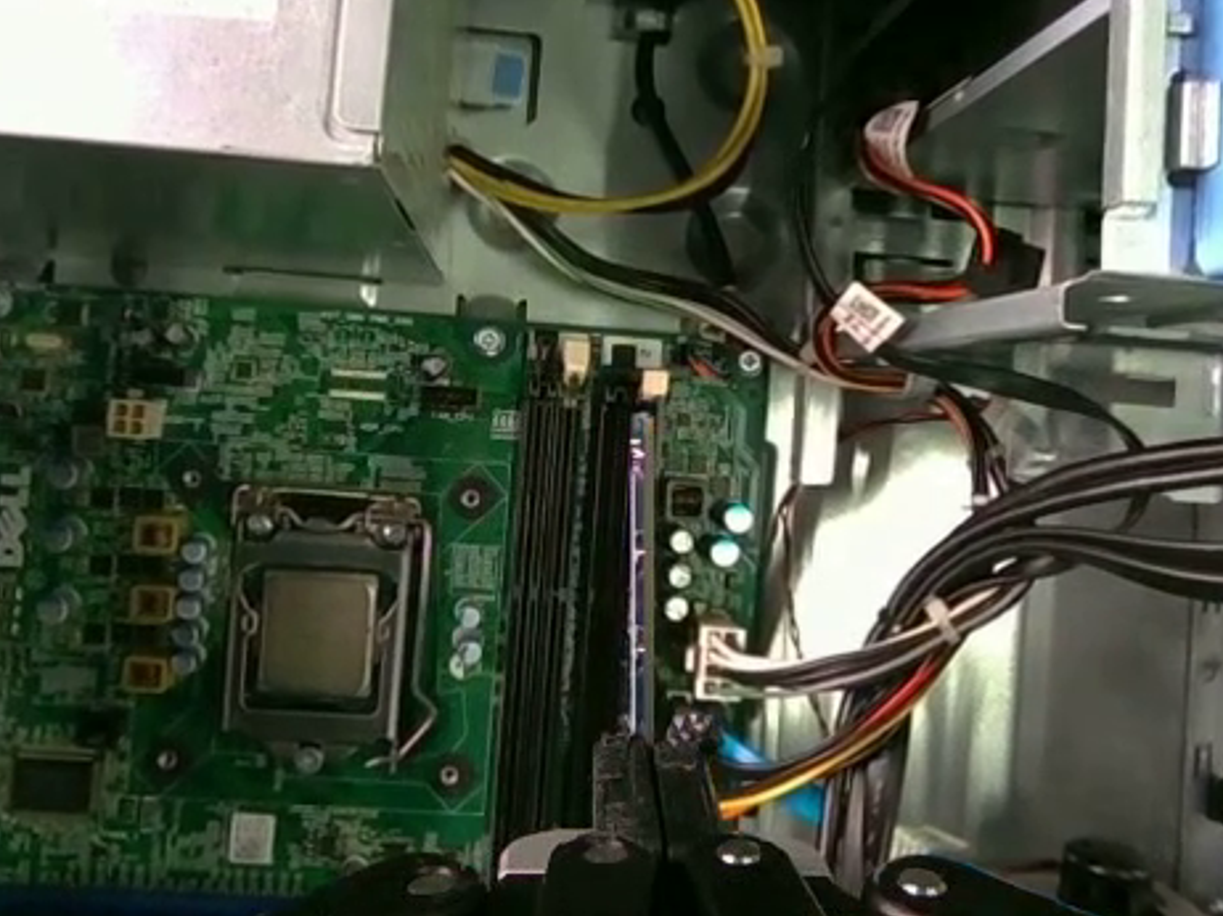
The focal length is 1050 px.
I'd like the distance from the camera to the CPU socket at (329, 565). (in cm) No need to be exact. 28 centimetres
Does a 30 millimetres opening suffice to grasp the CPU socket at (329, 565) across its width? No
